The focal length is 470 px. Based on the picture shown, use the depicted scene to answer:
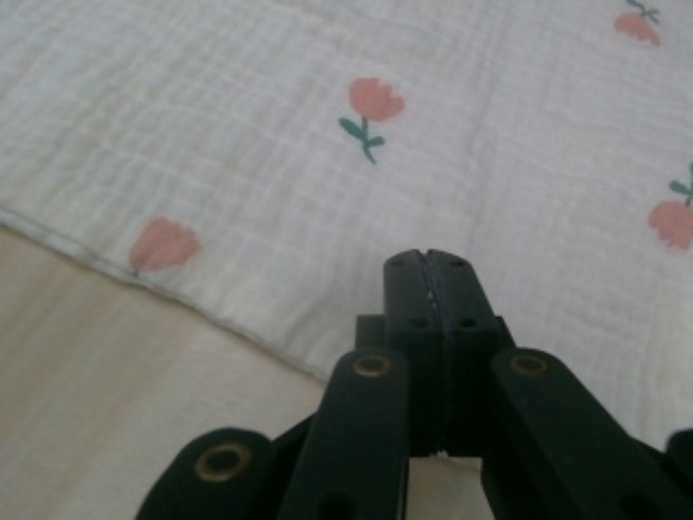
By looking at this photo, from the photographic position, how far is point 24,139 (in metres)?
0.13

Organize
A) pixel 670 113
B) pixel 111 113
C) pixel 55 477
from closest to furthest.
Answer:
pixel 55 477 < pixel 111 113 < pixel 670 113

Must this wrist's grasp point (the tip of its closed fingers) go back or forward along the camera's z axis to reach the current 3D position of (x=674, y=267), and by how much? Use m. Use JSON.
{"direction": "forward", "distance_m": 0.020}

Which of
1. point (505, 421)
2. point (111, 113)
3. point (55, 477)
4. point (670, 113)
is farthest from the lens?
point (670, 113)

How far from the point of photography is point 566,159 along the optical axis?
0.484 ft

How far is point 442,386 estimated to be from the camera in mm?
78

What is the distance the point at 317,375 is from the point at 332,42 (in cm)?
11.0

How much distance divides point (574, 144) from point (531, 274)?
0.05m

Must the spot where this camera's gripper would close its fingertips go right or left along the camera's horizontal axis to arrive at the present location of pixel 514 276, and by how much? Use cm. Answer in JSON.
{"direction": "right", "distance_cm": 3.0}

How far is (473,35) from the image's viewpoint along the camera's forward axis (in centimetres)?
16.5

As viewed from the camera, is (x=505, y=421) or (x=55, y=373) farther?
(x=55, y=373)

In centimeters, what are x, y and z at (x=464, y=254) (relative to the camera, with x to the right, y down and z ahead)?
(3.4, -0.2, 13.2)

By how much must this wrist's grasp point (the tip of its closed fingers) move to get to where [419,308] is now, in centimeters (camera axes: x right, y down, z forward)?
(-0.4, 0.1, -2.8)

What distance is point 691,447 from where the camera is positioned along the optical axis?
0.05 m

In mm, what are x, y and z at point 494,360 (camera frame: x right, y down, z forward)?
(23, 16, 72)

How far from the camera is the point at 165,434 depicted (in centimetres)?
10.2

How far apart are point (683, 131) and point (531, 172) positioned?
6.3 centimetres

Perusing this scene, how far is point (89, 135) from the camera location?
133mm

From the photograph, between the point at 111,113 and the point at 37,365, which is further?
the point at 111,113

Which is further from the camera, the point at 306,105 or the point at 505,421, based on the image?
the point at 306,105

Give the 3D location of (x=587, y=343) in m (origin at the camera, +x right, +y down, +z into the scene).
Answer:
(0.065, 0.023, 0.123)

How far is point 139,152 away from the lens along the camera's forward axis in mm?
134

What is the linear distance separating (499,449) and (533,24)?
16.1 centimetres

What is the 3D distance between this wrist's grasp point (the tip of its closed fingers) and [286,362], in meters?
0.04

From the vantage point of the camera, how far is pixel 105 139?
0.438 ft

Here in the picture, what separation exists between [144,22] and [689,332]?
0.610 ft
